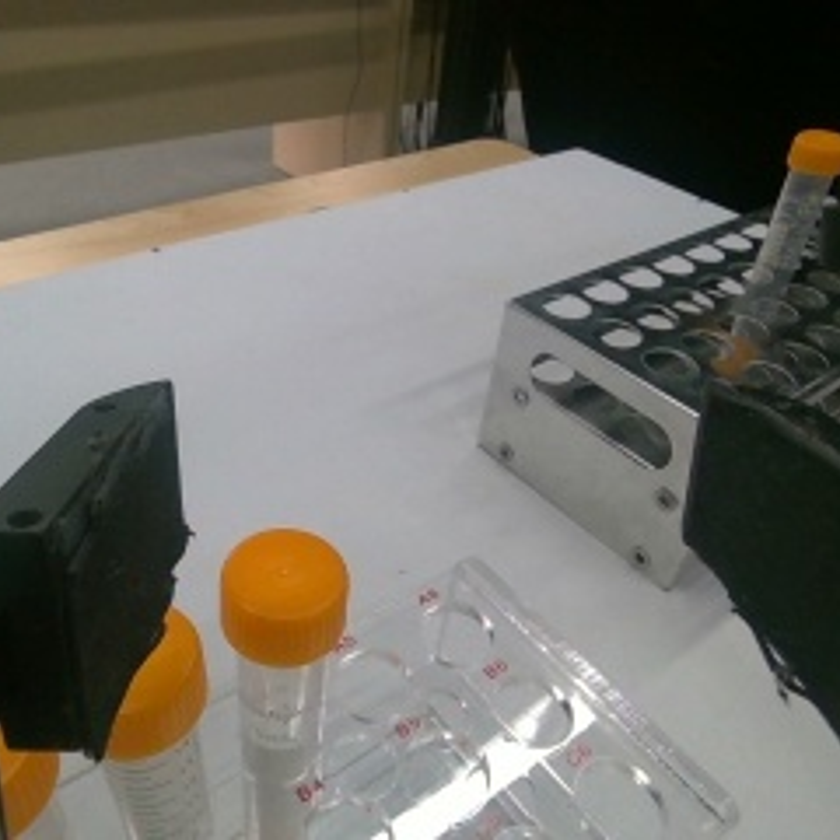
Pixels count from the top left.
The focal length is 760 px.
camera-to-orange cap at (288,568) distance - 122 millimetres.
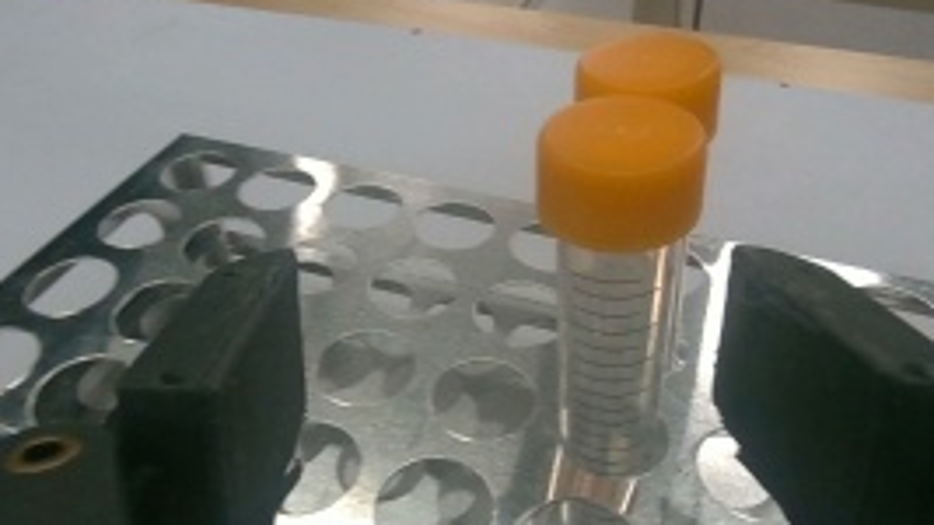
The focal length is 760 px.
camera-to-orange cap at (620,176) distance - 87 millimetres.
